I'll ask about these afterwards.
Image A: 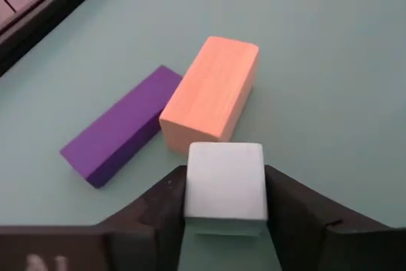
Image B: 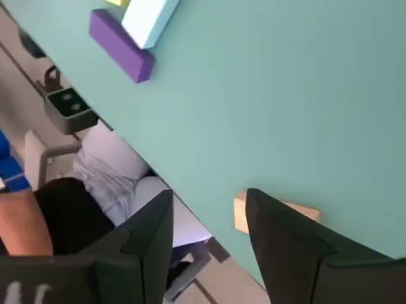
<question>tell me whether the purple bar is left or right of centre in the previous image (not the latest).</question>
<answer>Left.</answer>
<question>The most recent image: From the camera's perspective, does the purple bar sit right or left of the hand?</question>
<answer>Left.</answer>
